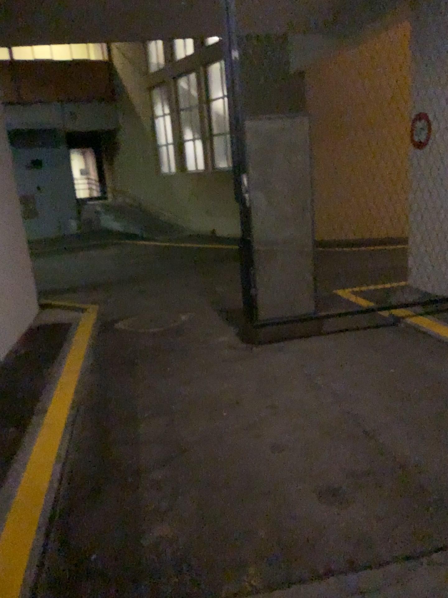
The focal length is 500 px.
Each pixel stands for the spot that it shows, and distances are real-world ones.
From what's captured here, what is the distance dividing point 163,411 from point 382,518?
1686mm

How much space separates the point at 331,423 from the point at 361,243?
215 cm

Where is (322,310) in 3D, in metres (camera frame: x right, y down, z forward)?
(0.95, 0.18, 4.78)

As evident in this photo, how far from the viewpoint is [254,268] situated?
14.8ft

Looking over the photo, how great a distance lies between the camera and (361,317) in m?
4.96

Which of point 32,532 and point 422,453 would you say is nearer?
point 32,532

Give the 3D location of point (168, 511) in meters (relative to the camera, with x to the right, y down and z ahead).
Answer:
(-0.26, 1.04, 2.38)

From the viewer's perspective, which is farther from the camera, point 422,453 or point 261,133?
point 261,133

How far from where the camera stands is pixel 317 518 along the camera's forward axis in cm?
222

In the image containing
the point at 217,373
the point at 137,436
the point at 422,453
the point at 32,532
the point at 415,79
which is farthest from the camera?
the point at 415,79

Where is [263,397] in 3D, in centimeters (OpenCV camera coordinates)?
(29, 74, 353)

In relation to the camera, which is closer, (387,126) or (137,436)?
(137,436)

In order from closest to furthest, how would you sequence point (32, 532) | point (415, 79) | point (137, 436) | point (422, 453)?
1. point (32, 532)
2. point (422, 453)
3. point (137, 436)
4. point (415, 79)

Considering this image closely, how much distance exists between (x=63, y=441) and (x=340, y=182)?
3.21 metres

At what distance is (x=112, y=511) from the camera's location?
7.91ft

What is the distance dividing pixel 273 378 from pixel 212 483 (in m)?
1.39

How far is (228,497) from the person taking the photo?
2.44 m

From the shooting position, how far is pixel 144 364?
14.3 feet

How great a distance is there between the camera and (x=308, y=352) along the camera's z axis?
170 inches

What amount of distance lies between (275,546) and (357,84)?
150 inches

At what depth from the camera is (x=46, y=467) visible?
273 centimetres

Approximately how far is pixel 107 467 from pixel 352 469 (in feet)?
4.40

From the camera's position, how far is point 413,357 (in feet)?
12.9
